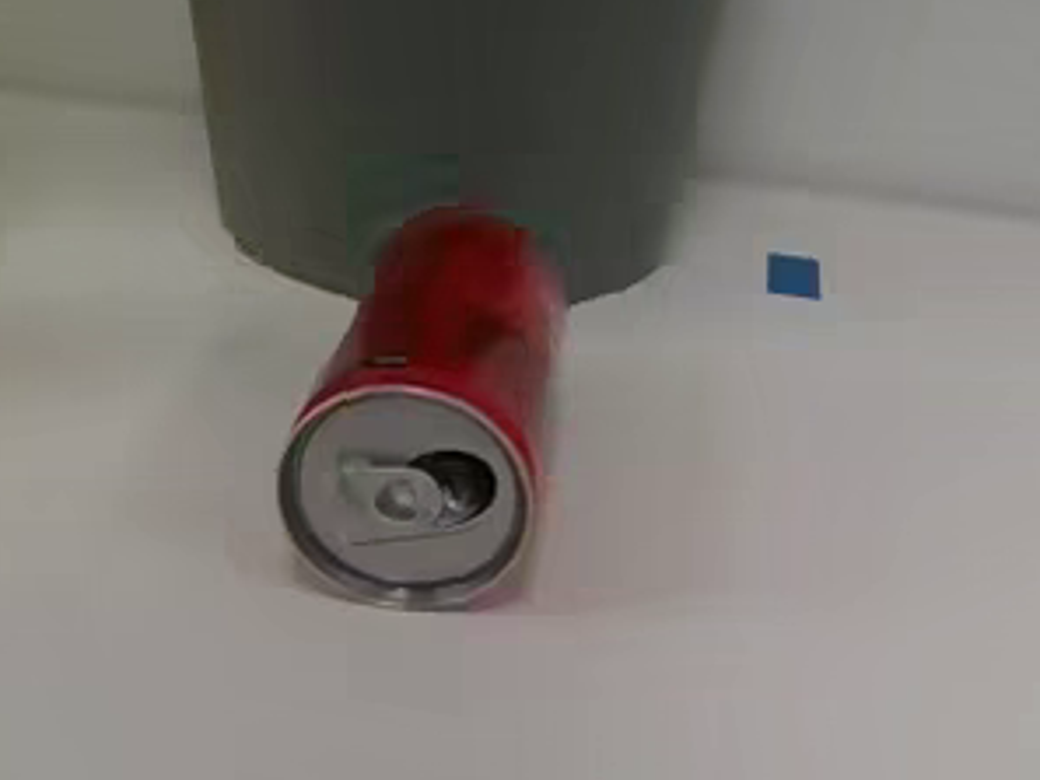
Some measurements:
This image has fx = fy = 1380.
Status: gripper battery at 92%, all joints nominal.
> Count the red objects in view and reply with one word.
one
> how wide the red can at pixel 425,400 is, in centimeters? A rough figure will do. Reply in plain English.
Roughly 5 centimetres.
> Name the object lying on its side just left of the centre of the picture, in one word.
can
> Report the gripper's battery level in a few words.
92% battery
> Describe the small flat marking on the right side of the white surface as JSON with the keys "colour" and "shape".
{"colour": "blue", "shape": "square"}
